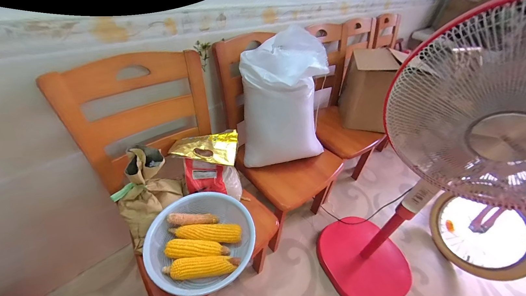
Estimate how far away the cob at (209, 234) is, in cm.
66.7
